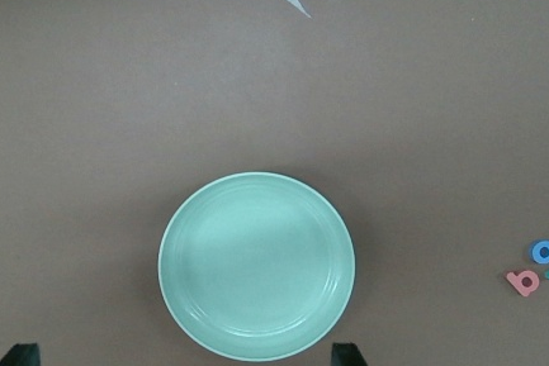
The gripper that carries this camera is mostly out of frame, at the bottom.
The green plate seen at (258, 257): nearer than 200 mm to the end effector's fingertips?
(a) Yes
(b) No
(b)
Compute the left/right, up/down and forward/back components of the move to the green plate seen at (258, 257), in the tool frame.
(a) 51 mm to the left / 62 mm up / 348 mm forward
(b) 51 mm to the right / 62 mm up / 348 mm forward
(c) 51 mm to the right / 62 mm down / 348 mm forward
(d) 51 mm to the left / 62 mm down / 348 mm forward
(c)
